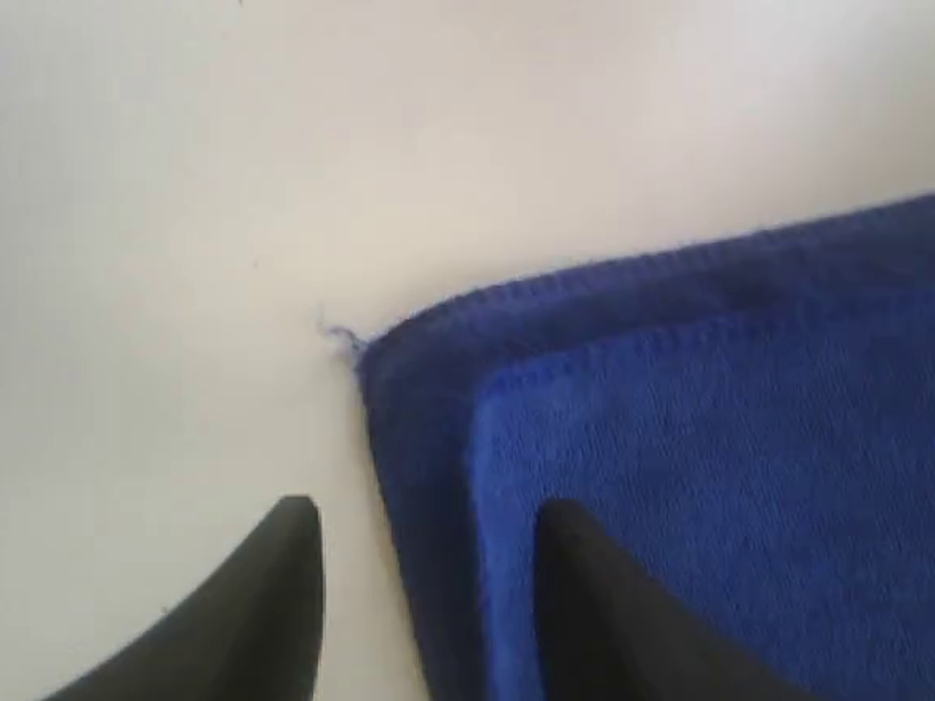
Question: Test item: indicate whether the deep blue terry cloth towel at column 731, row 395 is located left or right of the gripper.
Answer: Right, as far as I can tell.

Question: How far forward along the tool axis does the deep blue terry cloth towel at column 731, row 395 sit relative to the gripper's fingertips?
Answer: 0.077 m more.

